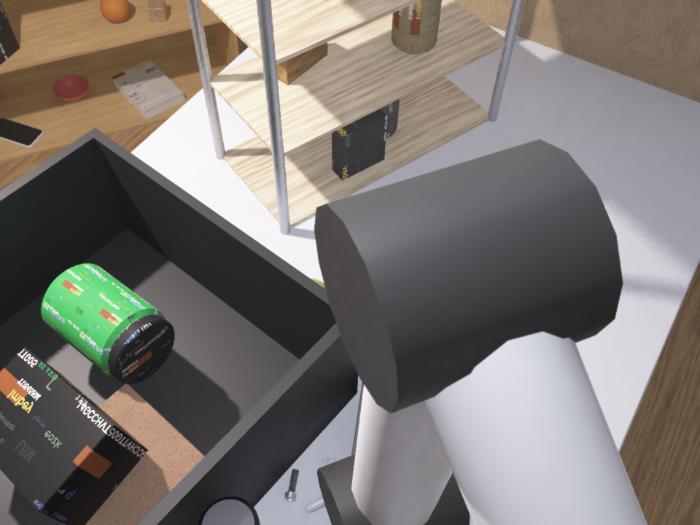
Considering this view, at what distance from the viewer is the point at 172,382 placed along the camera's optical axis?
0.855 m

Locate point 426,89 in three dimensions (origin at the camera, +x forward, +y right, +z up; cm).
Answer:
(115.7, 11.9, 27.1)

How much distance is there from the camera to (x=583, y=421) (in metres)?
0.280

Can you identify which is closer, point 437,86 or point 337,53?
point 337,53

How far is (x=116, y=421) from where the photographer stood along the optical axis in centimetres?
74.9

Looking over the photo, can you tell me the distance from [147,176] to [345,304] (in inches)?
22.65

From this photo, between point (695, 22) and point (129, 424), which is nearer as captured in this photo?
point (129, 424)

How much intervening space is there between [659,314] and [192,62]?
5.527 feet

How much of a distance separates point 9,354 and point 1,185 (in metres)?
1.204

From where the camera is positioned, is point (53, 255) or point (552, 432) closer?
point (552, 432)

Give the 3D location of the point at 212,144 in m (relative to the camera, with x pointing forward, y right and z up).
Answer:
(1.088, -0.202, 0.174)

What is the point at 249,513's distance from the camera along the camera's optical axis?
637 millimetres

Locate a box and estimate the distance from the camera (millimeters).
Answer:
(359, 144), 1004 millimeters

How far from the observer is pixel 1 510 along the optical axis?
0.767 meters

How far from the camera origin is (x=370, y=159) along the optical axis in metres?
1.043

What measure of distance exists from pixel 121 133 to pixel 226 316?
129.9cm

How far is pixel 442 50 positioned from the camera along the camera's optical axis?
0.999 m

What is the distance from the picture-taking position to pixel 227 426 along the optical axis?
82.4 centimetres
